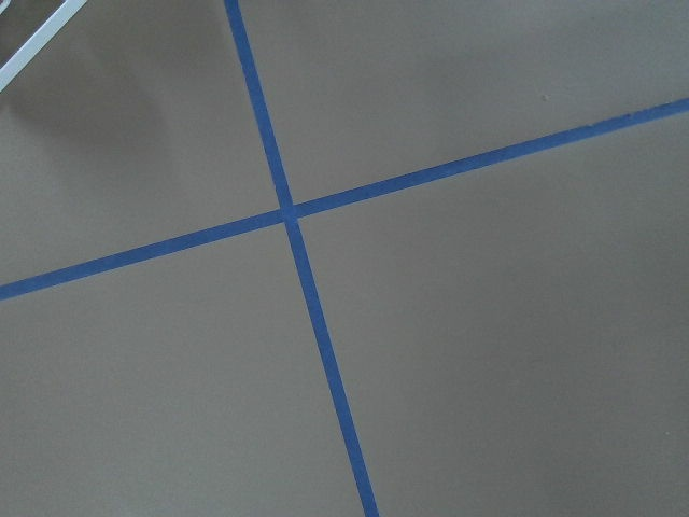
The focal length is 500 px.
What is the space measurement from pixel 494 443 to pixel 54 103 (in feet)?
1.31

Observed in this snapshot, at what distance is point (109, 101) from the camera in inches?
13.95

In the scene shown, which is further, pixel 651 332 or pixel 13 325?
pixel 651 332

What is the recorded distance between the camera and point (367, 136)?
363mm

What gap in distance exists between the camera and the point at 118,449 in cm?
35.5

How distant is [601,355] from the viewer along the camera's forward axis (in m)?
0.37

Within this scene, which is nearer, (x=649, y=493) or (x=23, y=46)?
(x=23, y=46)

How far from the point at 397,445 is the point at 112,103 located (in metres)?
0.32

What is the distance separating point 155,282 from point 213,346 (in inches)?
2.40

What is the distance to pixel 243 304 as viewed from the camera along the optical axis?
1.177 ft

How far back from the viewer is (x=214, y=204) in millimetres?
358

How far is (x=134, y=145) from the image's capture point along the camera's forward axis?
0.35 metres

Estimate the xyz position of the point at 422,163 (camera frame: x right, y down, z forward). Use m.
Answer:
(0.057, -0.072, 0.365)

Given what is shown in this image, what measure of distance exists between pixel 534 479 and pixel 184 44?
0.41 meters

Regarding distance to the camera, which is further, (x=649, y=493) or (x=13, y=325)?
(x=649, y=493)

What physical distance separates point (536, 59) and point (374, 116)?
128mm

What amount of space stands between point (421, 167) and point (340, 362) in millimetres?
153

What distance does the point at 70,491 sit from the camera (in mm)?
353

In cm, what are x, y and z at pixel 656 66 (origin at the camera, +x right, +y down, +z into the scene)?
(23.4, -14.7, 37.4)

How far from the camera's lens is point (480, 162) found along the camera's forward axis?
0.37m

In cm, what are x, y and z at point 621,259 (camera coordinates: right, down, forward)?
(20.6, -0.2, 37.3)
